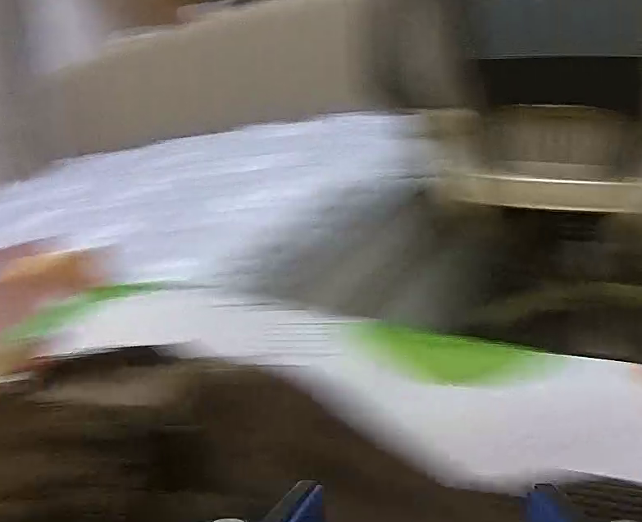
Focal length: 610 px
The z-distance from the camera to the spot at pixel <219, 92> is 1593 mm.
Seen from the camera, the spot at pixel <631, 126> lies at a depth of 857 mm.
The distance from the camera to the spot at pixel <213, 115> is 1628 mm.
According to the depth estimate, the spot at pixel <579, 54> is 866 mm from the camera.
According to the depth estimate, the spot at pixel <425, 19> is 985 mm from the camera.
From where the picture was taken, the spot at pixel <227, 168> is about 1095 mm away.
